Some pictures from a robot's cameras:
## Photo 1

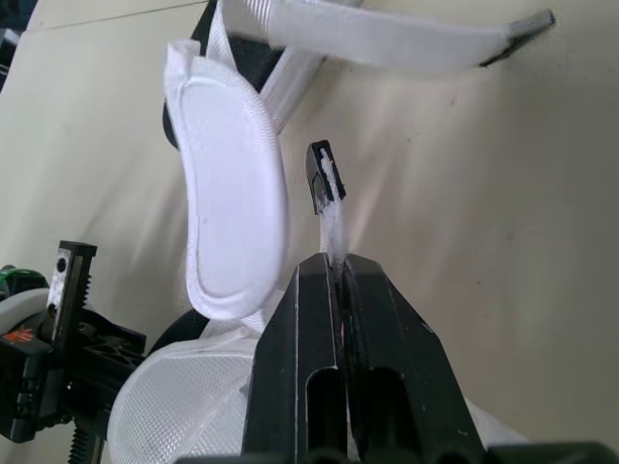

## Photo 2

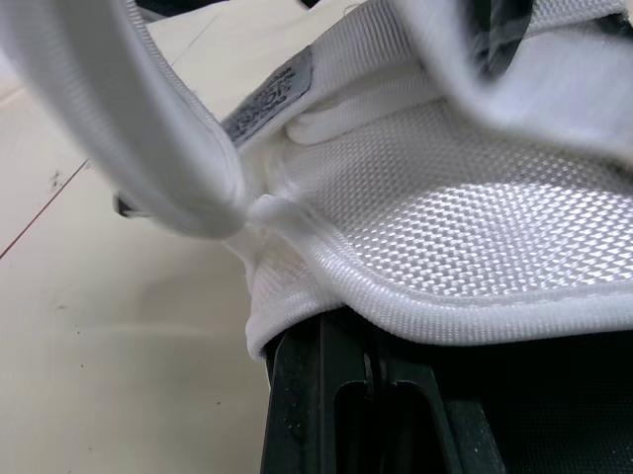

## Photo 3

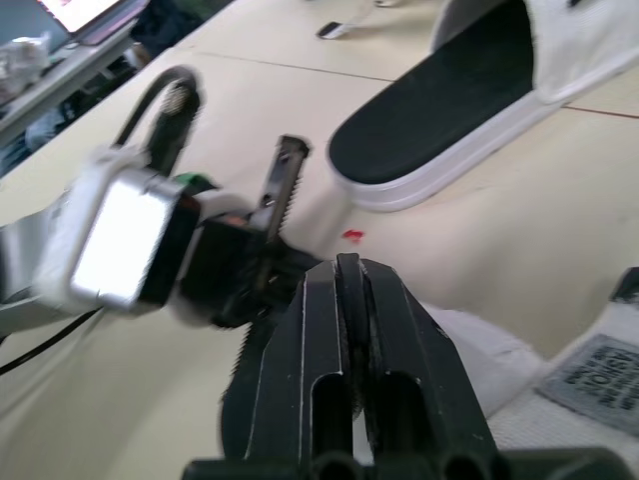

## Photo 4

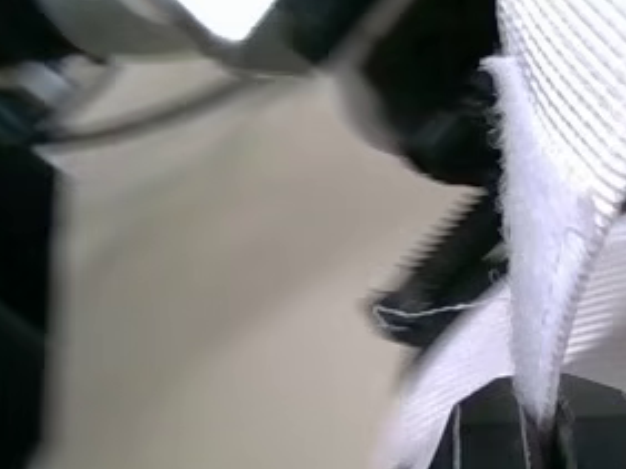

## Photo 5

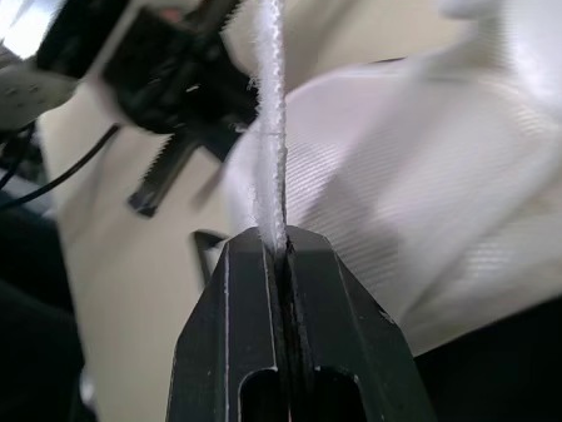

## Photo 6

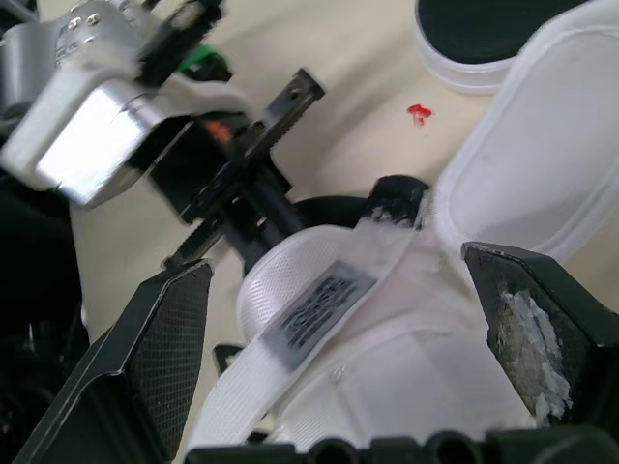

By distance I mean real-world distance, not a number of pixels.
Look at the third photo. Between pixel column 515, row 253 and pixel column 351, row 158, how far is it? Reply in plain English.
Straight line: 4.1 inches.
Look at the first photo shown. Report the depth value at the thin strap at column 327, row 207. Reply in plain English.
Its depth is about 4.1 inches.
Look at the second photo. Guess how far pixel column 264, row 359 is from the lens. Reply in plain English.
I'd estimate 3.0 inches.
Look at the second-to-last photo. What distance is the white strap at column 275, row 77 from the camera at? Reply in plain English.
The depth is 3.1 inches.
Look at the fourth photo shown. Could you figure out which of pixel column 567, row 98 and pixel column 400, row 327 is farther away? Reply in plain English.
Pixel column 400, row 327, I'd say.
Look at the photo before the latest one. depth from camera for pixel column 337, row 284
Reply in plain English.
Close to 2.9 inches.
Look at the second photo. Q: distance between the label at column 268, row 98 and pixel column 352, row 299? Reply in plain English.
Roughly 2.2 inches.
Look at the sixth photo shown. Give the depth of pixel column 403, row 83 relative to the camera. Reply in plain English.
8.1 inches.
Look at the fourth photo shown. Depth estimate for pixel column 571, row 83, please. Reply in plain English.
Its depth is about 2.8 inches.
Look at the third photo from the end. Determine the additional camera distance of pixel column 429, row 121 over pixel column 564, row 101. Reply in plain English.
3.2 inches farther.
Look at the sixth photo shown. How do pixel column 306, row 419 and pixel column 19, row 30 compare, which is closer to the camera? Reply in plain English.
It's pixel column 306, row 419.
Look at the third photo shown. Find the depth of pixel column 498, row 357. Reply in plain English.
Close to 4.9 inches.
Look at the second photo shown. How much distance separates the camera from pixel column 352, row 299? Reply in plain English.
I'd estimate 2.4 inches.
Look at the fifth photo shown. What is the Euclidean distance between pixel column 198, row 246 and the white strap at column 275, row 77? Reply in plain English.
approx 6.5 inches
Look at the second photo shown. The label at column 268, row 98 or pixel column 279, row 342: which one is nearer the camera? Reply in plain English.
The closer one is pixel column 279, row 342.
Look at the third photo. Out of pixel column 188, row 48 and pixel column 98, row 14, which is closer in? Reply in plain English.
Pretty sure it's pixel column 188, row 48.
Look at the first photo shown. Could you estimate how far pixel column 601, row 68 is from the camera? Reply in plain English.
Close to 4.7 inches.
